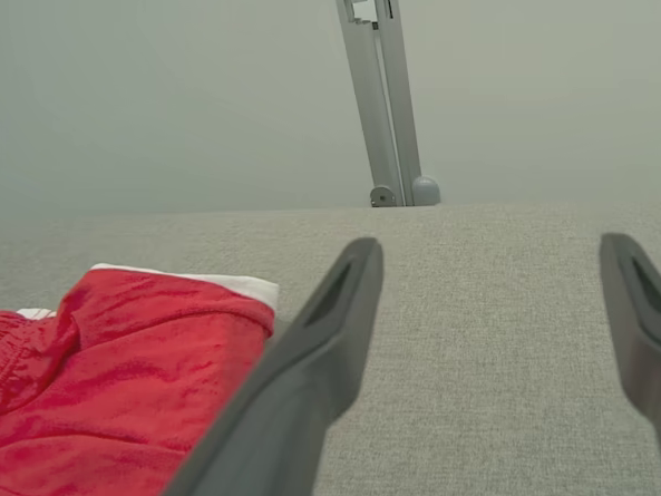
Question: Say how far the spot at (375,190) is from the spot at (351,371). (Unit: metres) No need to be exact. Answer in JSON.
Answer: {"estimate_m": 0.73}

Question: What is the range offset of the spot at (158,305) behind the spot at (351,371)? (Unit: metres) No need to be exact. Answer in JSON.
Answer: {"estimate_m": 0.22}

Question: Depth-wise, the spot at (514,454) or the spot at (533,7): which comes first? Answer in JSON.
Answer: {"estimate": "spot at (514,454)"}

Question: When you look at this photo, can you tell me which of the two, the spot at (542,177) or the spot at (141,145), is positioned farther away from the camera that took it? Answer in JSON.
Answer: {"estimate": "spot at (141,145)"}

Question: The spot at (375,190) — depth? (Unit: metres) No need to be exact. Answer in JSON.
Answer: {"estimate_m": 0.81}

